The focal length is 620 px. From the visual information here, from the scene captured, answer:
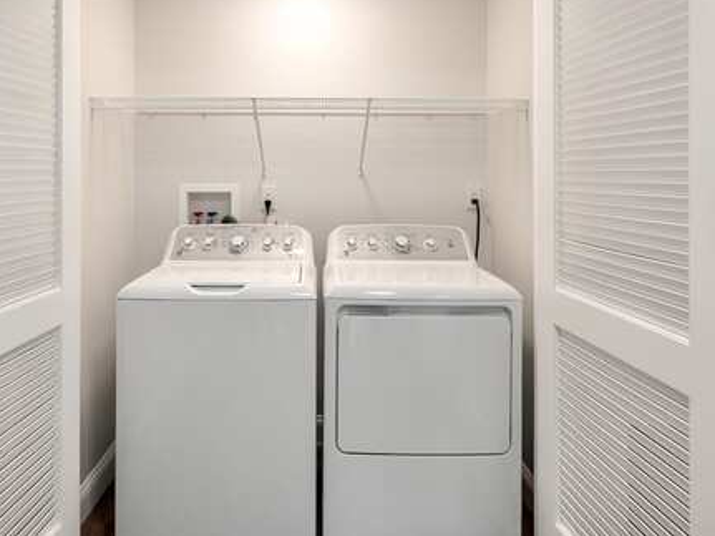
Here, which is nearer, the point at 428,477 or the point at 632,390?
the point at 632,390

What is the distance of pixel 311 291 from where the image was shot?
201 cm

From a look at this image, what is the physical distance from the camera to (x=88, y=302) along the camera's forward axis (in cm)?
227

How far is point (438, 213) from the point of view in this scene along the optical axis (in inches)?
116

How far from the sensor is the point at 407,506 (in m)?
2.06

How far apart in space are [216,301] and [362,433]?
2.11 feet

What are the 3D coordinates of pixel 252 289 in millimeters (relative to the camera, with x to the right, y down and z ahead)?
(-338, 69, 1964)

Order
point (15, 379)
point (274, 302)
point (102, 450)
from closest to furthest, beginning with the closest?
1. point (15, 379)
2. point (274, 302)
3. point (102, 450)

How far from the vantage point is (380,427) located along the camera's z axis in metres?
2.03

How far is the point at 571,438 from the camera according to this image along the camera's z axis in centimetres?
174

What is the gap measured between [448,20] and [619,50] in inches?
63.1

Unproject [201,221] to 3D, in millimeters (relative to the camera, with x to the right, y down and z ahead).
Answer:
(-731, -217, 2831)

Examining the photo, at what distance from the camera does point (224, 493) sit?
1.98 meters

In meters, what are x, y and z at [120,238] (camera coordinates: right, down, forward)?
(-1.05, -0.13, 2.66)

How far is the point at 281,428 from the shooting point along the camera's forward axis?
6.53ft

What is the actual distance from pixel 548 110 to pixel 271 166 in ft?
4.72

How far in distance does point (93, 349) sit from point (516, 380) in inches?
61.6

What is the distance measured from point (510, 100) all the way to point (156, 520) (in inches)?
79.2

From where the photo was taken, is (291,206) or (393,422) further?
(291,206)

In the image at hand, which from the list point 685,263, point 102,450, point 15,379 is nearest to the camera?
point 685,263

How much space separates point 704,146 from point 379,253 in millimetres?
1548

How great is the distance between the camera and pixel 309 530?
204cm
